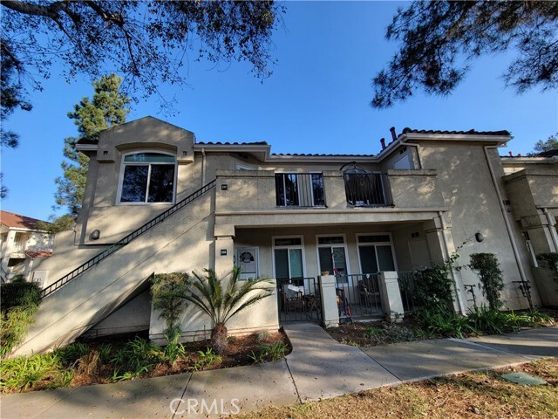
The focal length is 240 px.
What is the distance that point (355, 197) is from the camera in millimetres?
8500

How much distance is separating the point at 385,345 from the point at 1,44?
11.0 m

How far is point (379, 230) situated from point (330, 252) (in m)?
2.53

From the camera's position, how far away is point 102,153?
880 cm

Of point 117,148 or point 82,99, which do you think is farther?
point 82,99

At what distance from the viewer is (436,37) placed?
570cm

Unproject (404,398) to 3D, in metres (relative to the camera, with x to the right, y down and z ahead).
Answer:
(1.82, 2.75, 3.47)

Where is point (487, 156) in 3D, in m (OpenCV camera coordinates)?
(8.53, -2.15, 9.71)

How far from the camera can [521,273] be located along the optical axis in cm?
855

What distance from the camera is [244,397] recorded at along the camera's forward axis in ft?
12.2

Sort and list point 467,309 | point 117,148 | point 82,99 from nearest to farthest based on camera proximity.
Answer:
point 467,309, point 117,148, point 82,99

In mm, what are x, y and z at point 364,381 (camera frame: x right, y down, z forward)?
(1430, 2883, 4000)

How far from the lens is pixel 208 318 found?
6.42m

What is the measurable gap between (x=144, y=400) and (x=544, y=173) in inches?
542

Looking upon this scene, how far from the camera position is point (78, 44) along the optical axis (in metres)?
6.05

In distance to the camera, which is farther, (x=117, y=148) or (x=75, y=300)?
(x=117, y=148)

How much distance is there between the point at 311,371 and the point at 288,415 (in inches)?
52.3

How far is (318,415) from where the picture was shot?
3176mm

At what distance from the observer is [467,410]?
3145mm

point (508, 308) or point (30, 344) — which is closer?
point (30, 344)

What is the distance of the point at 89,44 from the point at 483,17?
9495mm

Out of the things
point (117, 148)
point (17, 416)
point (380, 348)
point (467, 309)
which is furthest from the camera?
point (117, 148)

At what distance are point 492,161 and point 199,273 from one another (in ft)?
39.3
